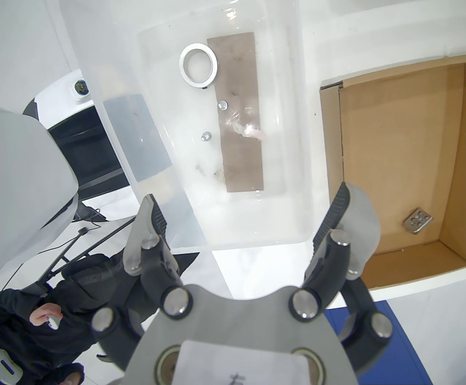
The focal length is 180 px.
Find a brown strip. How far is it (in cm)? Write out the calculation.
Pixel: (240, 109)
Endpoints: (230, 35), (249, 191)
Size in pixels = sqrt((249 - 230)^2 + (191 - 35)^2) = 157 px
Physical size: about 21.6 cm
Depth = focal length * physical size / size in pixels = 180 * 21.6 / 157 = 24.8 cm
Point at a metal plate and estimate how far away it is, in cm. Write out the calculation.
Pixel: (418, 220)
Endpoints: (406, 230), (426, 212)
Size in pixels = sqrt((426 - 406)^2 + (230 - 212)^2) = 27 px
Physical size: about 4.2 cm
Depth = focal length * physical size / size in pixels = 180 * 4.2 / 27 = 28.0 cm
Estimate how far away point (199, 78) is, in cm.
23.0
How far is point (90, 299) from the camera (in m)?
0.739
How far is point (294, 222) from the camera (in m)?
0.315
